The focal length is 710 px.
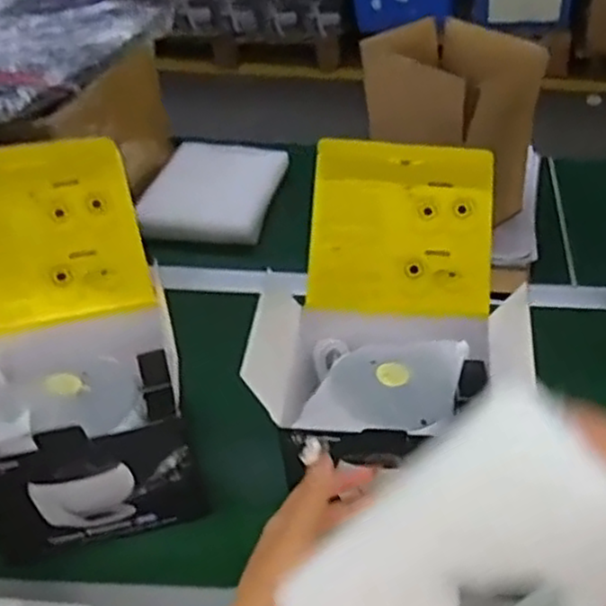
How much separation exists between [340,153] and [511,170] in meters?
0.330

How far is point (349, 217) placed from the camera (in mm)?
692

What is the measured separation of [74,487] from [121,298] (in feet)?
0.577

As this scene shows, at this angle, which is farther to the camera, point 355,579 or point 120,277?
point 120,277

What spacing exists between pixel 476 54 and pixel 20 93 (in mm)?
519

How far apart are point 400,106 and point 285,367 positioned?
16.67 inches

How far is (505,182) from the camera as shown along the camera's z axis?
0.946 meters

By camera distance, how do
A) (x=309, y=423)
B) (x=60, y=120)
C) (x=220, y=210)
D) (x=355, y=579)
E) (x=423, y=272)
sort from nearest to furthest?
(x=355, y=579), (x=309, y=423), (x=423, y=272), (x=60, y=120), (x=220, y=210)

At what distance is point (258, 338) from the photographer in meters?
0.576

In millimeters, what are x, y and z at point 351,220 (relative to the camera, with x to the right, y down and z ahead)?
(48, -73, 691)

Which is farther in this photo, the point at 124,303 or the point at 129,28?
the point at 129,28

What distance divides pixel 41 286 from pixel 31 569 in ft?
0.828

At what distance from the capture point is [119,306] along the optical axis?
681 millimetres

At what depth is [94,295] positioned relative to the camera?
0.685 m

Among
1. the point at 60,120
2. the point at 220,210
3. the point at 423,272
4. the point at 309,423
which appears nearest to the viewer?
the point at 309,423

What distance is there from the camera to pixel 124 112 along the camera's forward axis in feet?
3.348

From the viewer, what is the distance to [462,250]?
66.8 cm

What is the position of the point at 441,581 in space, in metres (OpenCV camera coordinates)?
(0.054, 0.110, 0.265)

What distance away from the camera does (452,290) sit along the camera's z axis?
0.654 metres

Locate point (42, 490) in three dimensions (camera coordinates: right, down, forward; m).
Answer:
(-0.202, 0.151, 0.589)

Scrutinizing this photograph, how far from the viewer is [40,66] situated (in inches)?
37.61

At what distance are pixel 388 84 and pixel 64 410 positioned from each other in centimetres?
53.2

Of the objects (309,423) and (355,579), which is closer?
(355,579)
